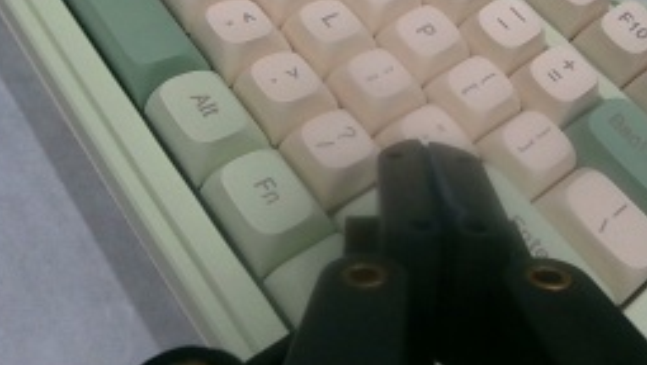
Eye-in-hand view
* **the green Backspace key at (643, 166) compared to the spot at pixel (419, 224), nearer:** spot at pixel (419, 224)
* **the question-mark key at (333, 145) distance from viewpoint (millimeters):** 113
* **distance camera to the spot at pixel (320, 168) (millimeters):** 111
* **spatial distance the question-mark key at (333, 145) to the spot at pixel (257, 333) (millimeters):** 39
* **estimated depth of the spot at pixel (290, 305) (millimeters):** 101
